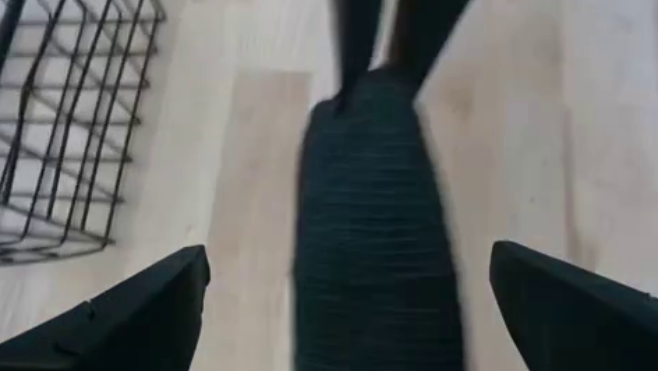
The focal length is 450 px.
Depth-wise, the spot at [29, 120] exceeds the spot at [43, 332] by 23.1 cm.
Depth-wise, the spot at [163, 34] exceeds the spot at [308, 314] by 17.6 cm.
Depth-wise, the spot at [319, 82] exceeds the spot at [531, 232] by 3.8 cm.
Along the camera's viewing axis, the spot at [474, 241] is 23.6 cm out.
